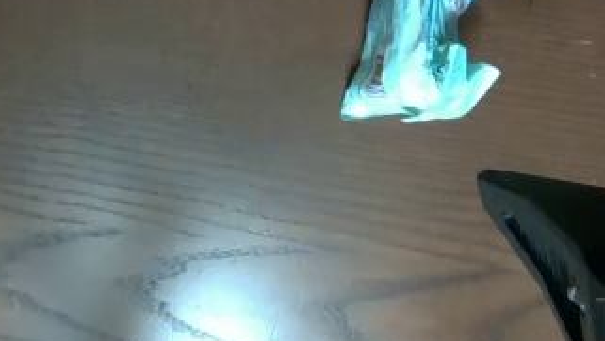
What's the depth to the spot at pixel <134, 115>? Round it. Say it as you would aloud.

Twelve inches.

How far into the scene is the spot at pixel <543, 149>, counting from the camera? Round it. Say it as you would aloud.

Fourteen inches.

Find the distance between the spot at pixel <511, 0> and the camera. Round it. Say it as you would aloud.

Thirteen inches.

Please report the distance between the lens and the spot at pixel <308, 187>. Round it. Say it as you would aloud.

Thirteen inches.

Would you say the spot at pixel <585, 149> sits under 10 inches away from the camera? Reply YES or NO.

NO.

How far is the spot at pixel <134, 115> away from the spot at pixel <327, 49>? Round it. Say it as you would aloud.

Four inches.

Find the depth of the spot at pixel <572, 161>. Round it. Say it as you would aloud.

Fourteen inches.

